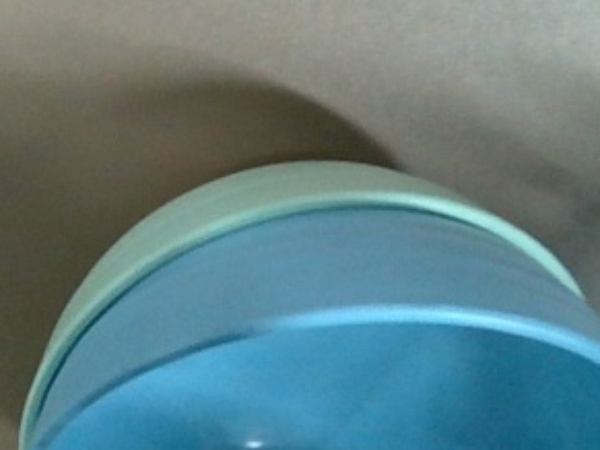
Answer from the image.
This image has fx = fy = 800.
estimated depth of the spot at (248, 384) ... 230 millimetres
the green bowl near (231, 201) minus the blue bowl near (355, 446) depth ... -75 millimetres
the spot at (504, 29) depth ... 203 millimetres
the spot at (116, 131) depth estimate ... 193 millimetres
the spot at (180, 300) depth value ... 140 millimetres
